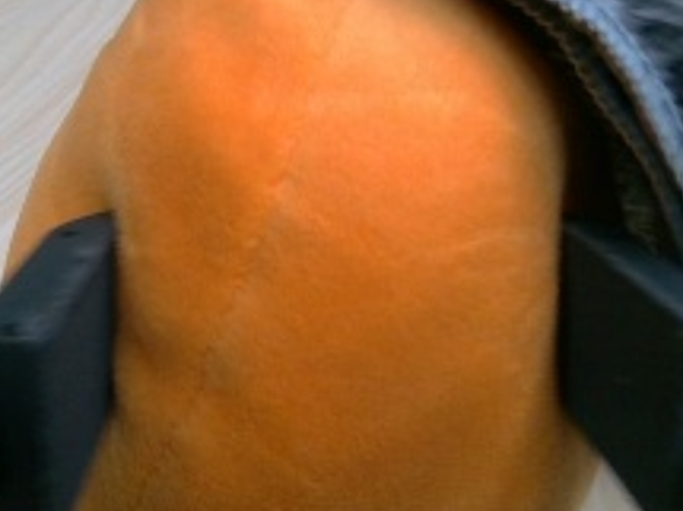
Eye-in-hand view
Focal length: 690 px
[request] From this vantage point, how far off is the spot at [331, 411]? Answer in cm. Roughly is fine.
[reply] Around 8 centimetres.
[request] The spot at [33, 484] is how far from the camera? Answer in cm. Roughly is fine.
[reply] Around 7 centimetres.
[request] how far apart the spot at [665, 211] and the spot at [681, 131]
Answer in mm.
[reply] Around 15 millimetres.
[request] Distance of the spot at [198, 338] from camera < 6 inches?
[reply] Yes.
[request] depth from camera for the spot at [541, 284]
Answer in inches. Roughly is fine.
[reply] Around 3 inches.
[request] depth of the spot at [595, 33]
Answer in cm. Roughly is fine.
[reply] Around 9 centimetres.
